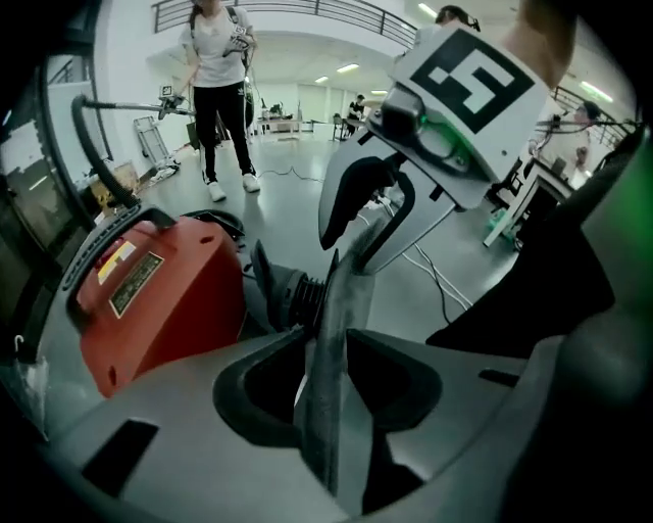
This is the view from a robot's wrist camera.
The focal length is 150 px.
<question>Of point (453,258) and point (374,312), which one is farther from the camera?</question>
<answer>I think point (453,258).</answer>
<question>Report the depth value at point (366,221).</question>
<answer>93.6 cm or so.</answer>
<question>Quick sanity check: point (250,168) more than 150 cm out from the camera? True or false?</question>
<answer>False.</answer>
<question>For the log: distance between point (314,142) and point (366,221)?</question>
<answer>298.5 cm or so.</answer>
